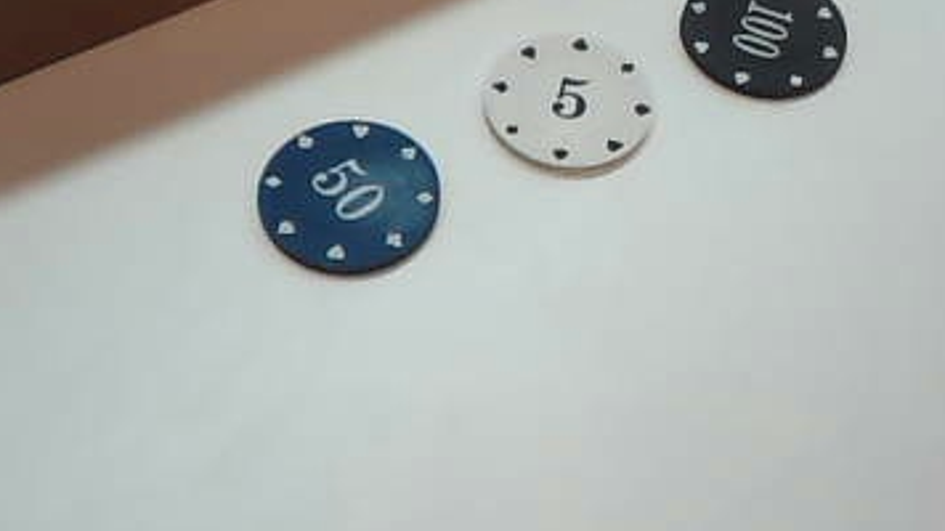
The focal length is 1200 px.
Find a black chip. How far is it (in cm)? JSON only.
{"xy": [760, 30], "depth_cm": 28.2}
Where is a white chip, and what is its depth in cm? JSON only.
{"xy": [566, 102], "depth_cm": 26.8}
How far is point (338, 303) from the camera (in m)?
0.241
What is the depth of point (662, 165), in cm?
26.2
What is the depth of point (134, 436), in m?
0.225
